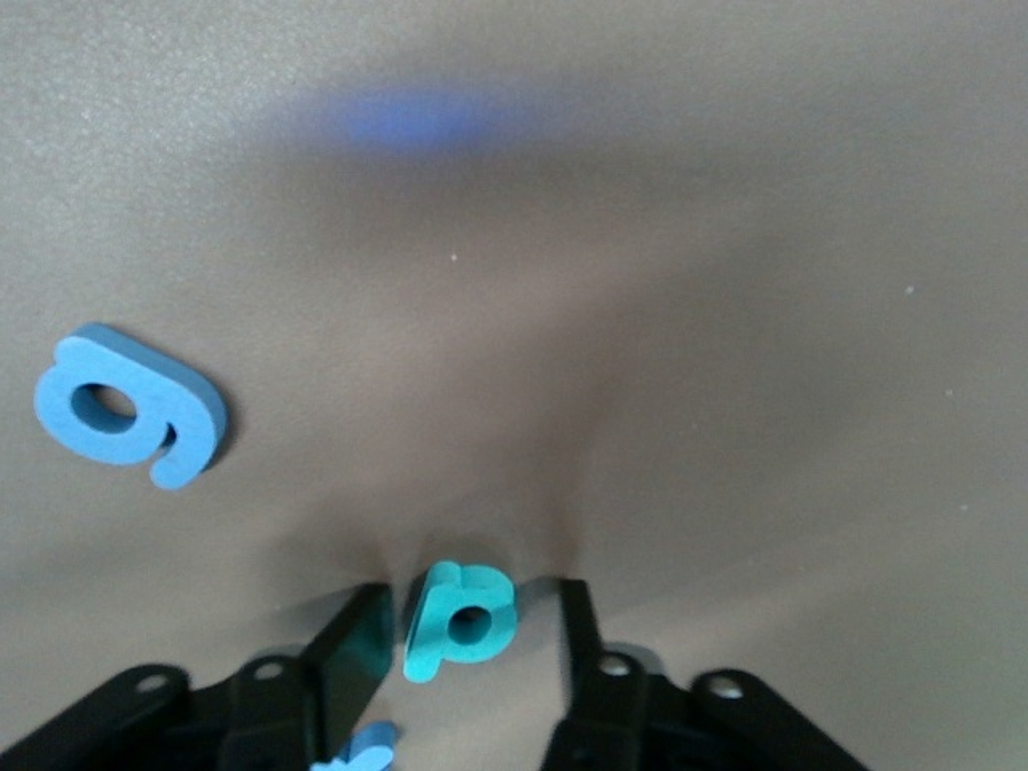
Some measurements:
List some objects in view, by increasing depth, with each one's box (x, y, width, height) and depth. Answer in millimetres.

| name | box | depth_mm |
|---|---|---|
| blue foam letter | [35, 323, 191, 167] | 121 |
| blue foam letter | [403, 561, 114, 122] | 158 |

